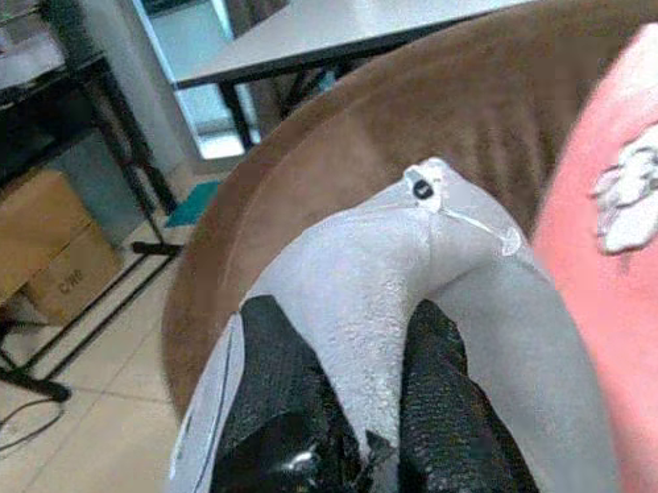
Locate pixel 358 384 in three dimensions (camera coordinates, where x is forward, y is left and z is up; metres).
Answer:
(0.064, -0.003, -0.017)

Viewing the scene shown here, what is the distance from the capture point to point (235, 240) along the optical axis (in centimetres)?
55.1

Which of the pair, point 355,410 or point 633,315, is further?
point 633,315

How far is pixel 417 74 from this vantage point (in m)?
0.62

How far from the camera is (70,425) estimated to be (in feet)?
4.32

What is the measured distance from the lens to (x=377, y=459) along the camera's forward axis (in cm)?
6.0

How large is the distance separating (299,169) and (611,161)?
31.3cm

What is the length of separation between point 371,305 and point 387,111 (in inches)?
22.45

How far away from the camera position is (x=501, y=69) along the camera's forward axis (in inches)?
23.40

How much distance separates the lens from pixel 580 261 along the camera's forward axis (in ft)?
1.23

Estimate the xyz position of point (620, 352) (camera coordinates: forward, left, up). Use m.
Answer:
(0.344, -0.182, -0.067)

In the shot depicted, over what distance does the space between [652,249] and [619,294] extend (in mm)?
36

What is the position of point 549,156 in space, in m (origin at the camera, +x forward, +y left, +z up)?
(0.577, -0.229, 0.094)

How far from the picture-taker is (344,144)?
61.0 centimetres

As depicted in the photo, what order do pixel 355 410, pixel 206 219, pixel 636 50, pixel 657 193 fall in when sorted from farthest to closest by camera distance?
pixel 206 219
pixel 636 50
pixel 657 193
pixel 355 410

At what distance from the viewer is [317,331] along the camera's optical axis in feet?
0.23

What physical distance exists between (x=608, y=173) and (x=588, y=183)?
0.02 m

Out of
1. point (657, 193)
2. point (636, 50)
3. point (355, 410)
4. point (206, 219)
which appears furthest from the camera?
point (206, 219)

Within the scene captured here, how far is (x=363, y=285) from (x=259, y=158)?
0.56 metres

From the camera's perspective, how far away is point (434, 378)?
6.6 cm

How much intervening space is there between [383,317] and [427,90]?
58.1cm

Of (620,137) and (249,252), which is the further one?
(249,252)

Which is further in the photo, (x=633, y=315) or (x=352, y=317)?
(x=633, y=315)
